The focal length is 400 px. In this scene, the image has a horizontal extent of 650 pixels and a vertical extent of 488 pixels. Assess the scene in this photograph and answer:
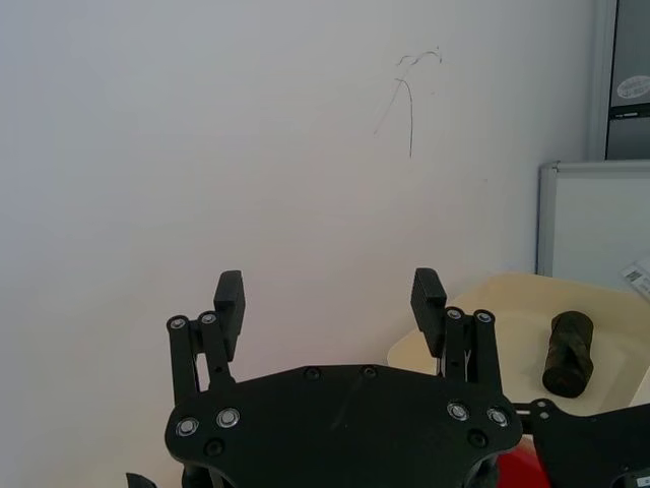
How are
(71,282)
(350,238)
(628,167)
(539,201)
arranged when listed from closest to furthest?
(71,282) → (350,238) → (628,167) → (539,201)

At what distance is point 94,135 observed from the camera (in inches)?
13.19

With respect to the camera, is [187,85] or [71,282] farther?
[187,85]

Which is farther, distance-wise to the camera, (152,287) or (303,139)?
(303,139)

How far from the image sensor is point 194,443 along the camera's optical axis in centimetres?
9.5

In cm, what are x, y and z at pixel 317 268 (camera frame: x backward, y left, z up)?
(-50.7, 1.0, -2.5)

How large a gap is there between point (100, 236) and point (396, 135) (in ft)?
1.293

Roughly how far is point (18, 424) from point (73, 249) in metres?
0.154

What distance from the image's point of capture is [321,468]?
0.292 feet

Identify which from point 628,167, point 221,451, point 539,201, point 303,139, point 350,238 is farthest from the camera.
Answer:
point 539,201

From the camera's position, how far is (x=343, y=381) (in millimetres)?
110

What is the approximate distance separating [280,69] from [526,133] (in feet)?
1.863

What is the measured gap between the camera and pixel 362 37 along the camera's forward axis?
1.636ft

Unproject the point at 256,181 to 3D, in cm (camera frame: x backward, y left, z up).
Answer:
(-43.7, 7.5, 7.3)

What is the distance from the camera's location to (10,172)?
0.997 ft

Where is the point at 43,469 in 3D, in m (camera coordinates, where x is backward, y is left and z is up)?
(-0.351, 0.250, -0.195)

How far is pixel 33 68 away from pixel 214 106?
0.147 meters

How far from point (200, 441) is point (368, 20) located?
0.531m

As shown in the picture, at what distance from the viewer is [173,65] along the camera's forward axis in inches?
14.39

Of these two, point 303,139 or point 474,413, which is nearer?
point 474,413

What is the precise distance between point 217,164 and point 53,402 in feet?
0.860

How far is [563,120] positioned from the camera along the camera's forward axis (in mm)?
875

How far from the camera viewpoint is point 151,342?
0.392 metres
